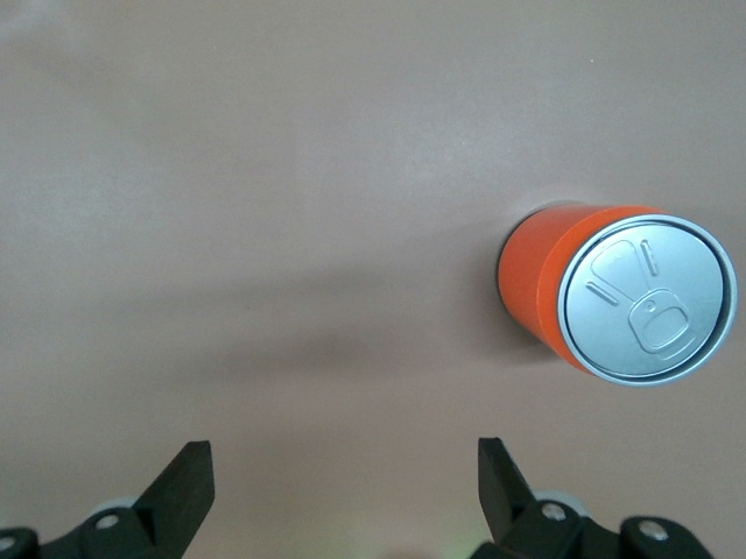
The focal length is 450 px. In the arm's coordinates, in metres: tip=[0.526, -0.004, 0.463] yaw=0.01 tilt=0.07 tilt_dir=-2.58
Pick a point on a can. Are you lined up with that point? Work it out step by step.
Can: pixel (625, 288)
Where the gripper would land: (384, 272)
Gap right in the picture ≈ 0.232 m
Gap up in the picture ≈ 0.010 m (as if seen from straight overhead; perspective puts the point's pixel below the landing spot)
Picture right, in the arm's axes = (cos(yaw), sin(yaw)) = (cos(0.01), sin(0.01)) = (1.000, 0.010)
Picture up, in the arm's axes = (-sin(yaw), cos(yaw)) = (-0.010, 1.000)
Move = gap right * picture right + gap up * picture up = 0.232 * (1.000, 0.010) + 0.010 * (-0.010, 1.000) = (0.232, 0.012) m
Target = tip + move = (0.526, -0.004) + (0.232, 0.012) = (0.758, 0.008) m
Distance to move = sqrt(0.232^2 + 0.012^2) = 0.232 m
Lined up (within 0.02 m)? 0.232 >= 0.02, so no
